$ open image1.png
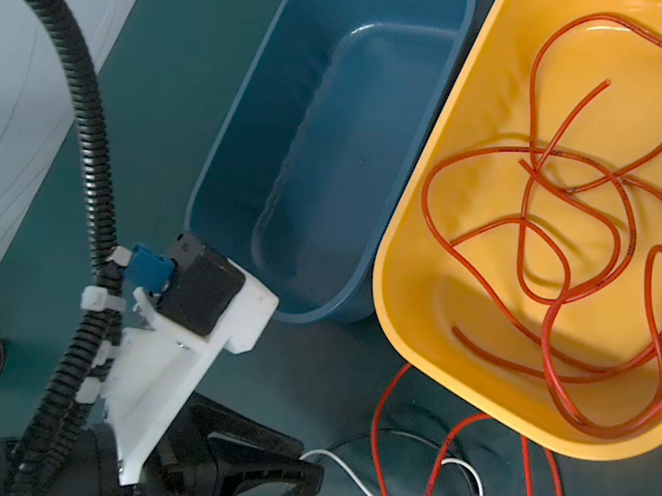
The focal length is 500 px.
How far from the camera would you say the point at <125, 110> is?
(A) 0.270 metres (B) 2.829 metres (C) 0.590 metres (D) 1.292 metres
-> C
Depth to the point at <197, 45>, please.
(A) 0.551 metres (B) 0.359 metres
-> A
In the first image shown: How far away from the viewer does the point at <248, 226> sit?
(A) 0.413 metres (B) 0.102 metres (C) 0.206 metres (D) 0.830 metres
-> A
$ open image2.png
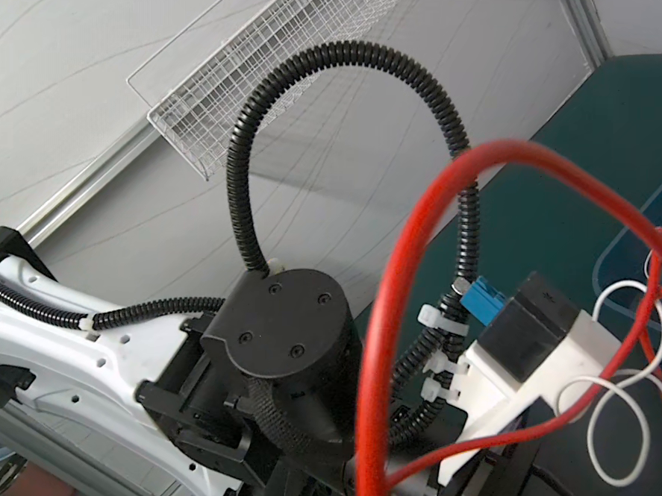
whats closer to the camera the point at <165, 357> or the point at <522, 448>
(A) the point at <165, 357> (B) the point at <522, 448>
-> B
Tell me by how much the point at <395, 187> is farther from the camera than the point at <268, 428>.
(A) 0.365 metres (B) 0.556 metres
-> B
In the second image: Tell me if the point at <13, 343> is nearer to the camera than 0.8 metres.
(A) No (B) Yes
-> B
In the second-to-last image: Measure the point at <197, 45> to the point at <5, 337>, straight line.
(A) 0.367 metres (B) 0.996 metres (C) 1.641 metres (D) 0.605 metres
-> A
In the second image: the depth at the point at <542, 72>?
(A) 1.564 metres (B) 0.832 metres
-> B
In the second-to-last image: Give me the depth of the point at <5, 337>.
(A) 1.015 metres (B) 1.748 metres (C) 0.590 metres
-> C
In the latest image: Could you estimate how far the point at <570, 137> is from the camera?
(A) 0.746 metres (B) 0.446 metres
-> A
